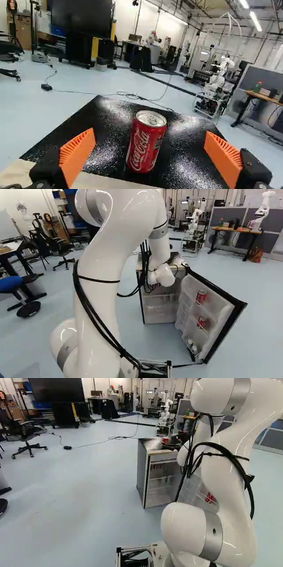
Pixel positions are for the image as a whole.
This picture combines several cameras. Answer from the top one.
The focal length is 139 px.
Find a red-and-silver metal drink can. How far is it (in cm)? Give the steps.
Pixel: (146, 141)
Endpoints: (130, 138), (160, 145)
Span in pixels = √((160 − 130)² + (145 − 138)²) = 31 px
Actual span ≈ 6.0 cm
Depth = focal length × actual span / span in pixels = 139 × 6.0 / 31 = 26.9 cm
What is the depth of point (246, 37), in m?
6.896
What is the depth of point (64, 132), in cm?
32.3
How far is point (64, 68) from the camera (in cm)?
355.3
